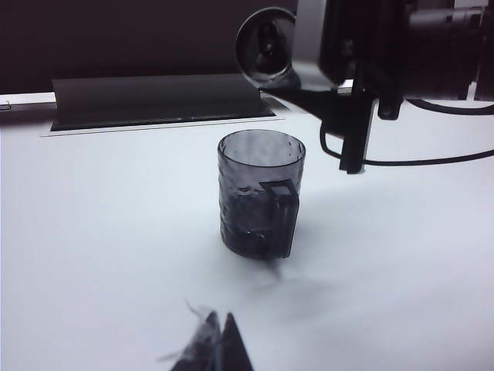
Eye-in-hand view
Are the gripper fingertips closer than 10 cm to the cup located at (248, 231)? Answer: No
